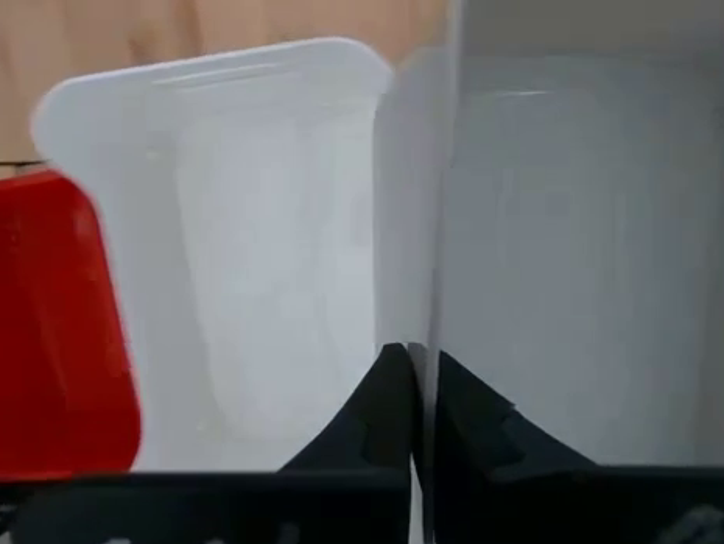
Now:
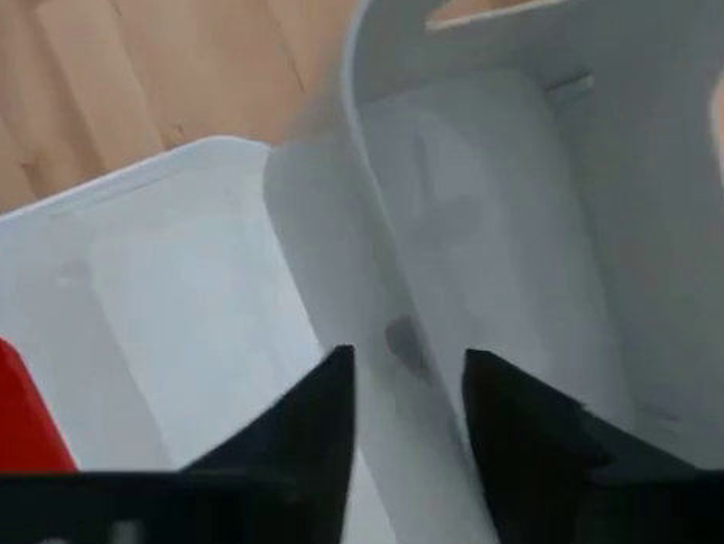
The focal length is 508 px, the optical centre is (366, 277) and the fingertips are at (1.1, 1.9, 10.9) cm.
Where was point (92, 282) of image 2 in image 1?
[176, 165]
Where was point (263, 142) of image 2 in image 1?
[385, 60]
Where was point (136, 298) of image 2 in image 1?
[208, 191]
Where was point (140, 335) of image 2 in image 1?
[204, 229]
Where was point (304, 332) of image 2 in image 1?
[359, 273]
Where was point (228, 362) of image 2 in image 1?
[275, 277]
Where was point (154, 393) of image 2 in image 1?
[202, 288]
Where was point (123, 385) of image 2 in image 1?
[177, 272]
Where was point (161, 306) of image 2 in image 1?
[229, 205]
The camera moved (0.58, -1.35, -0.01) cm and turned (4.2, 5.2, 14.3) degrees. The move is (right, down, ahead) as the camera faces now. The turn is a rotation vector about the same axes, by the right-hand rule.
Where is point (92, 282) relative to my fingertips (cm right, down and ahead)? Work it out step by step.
Same point in image 1: (176, 165)
Lens distortion: small
Without the rotation = (176, 165) rotated by (-4.2, -5.2, -14.3) degrees = (106, 257)
Shift in y = 257 - 282 = -25 px
Pixels from centre = 257 - 277 = -20 px
Depth = (focal length · move down - pixels from centre · move ahead) / shift = (508 · (-1.35) - (-20) · (-0.01)) / (-25) = (-685.8 - 0.2) / (-25) = -686 / (-25) = 27.4 cm
Right of the camera = (x - centre x) · depth / focal length = (92 - 366) · 27.4 / 508 = -14.8 cm
Down from the camera = (y - centre y) · depth / focal length = (282 - 277) · 27.4 / 508 = 0.3 cm
From the fingertips = (right, down, depth) - fingertips = (-14.8, 0.3, 27.4) - (1.1, 1.9, 10.9) = (-15.9, -1.6, 16.5) cm
Between the fingers? no
